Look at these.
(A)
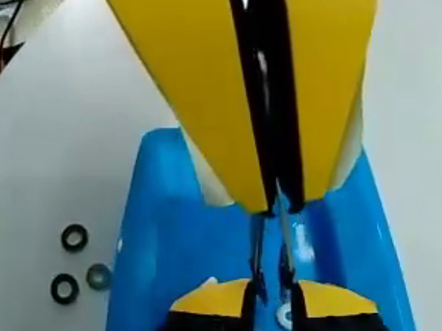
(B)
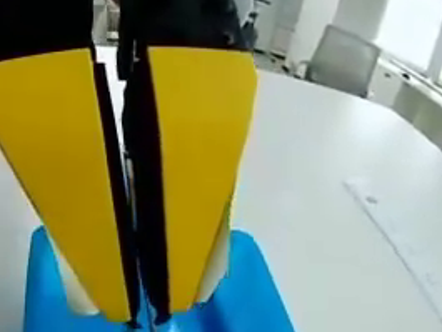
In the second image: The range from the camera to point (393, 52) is 170.1 inches.
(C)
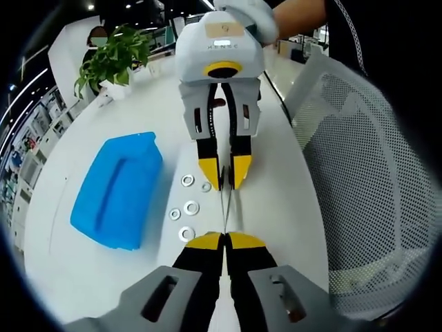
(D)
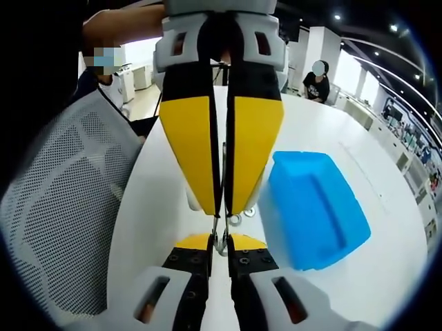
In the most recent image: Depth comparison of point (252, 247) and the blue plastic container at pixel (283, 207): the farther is the blue plastic container at pixel (283, 207).
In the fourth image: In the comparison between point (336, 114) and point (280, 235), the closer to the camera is point (280, 235).
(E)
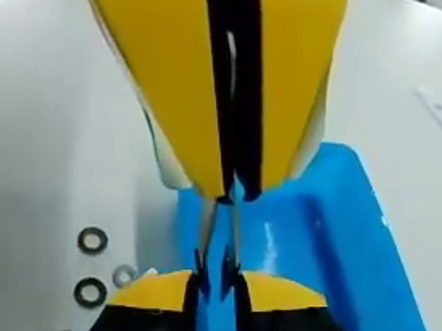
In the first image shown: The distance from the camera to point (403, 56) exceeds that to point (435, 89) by 1.8 inches.
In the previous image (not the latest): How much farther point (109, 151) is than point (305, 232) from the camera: 1.3 inches.
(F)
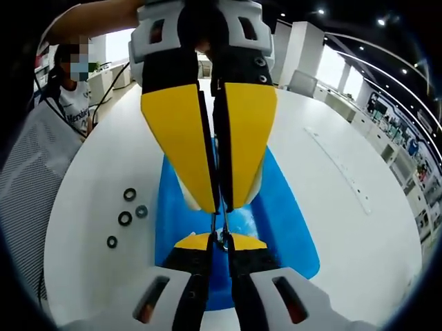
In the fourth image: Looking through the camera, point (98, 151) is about 6.8 inches away.
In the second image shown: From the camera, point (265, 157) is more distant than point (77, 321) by 9.9 inches.
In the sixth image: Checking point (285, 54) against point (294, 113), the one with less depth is point (294, 113).
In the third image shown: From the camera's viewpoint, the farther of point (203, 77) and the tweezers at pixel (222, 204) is the tweezers at pixel (222, 204).
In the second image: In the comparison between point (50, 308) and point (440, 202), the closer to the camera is point (50, 308).
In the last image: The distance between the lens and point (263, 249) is 3.1 inches.
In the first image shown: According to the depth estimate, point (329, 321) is 2.9 inches from the camera.
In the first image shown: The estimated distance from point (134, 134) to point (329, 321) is 8.1 inches.
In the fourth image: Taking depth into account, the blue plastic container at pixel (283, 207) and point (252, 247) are 4.5 inches apart.
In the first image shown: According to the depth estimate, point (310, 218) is 7.5 inches from the camera.
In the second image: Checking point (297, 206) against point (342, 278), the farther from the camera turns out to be point (297, 206).
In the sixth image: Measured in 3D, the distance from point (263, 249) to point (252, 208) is 3.6 inches.
